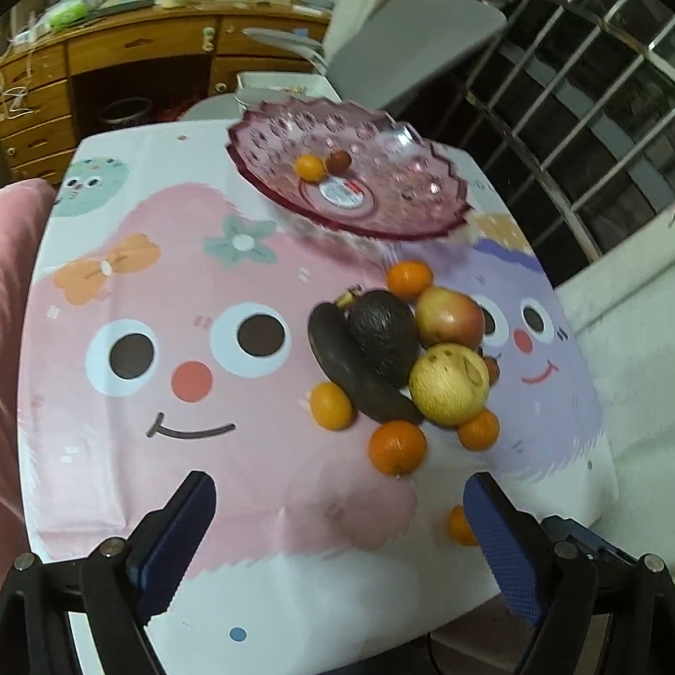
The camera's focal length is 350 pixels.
To push the red apple off the nearer of the photo's left and right edges, which side of it do I poke, right or left?
(1) right
(2) left

2

If one sentence says the red apple is not left of centre and another says the red apple is not right of centre, which sentence is wrong, the second or the first?
(1) the second
(2) the first

1

